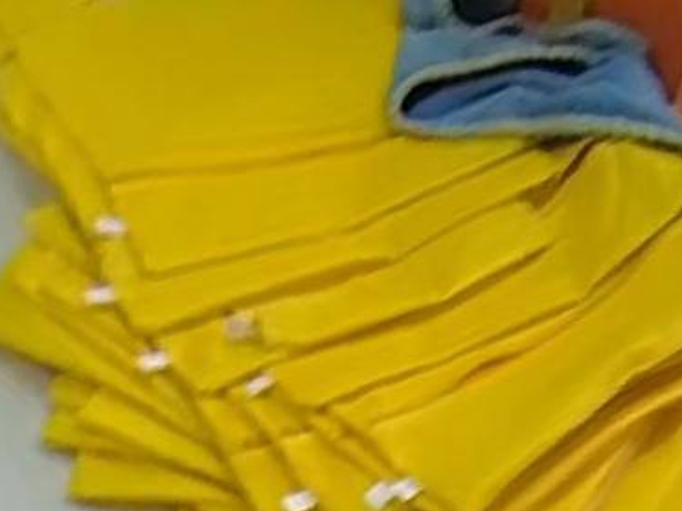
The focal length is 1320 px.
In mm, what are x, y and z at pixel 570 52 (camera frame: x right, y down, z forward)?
(142, -126, 819)

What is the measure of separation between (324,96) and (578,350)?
0.878 feet

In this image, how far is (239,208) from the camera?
0.750m

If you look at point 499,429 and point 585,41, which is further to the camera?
point 585,41

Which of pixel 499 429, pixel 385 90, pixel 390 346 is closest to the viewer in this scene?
pixel 499 429

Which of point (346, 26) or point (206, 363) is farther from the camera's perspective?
point (346, 26)

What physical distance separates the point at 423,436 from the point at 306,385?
68 millimetres

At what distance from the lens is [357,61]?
848 mm

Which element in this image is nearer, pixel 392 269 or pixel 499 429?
pixel 499 429

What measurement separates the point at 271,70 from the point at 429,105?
0.361 ft

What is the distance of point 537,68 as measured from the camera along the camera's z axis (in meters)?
0.815

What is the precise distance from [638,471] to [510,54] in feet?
0.990

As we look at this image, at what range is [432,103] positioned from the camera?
0.806 meters

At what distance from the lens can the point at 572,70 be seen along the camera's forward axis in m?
0.818

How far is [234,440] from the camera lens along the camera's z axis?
612mm

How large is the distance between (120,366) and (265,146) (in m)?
0.198

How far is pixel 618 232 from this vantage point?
2.314ft

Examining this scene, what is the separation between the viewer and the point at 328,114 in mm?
810

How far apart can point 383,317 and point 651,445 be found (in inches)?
5.83

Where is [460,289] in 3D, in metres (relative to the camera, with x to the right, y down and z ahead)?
(0.063, 0.018, 0.697)

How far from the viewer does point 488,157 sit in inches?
30.34

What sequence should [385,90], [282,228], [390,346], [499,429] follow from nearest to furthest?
[499,429]
[390,346]
[282,228]
[385,90]

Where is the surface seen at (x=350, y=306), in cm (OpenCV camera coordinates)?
(0.5, 2.6, 68.6)
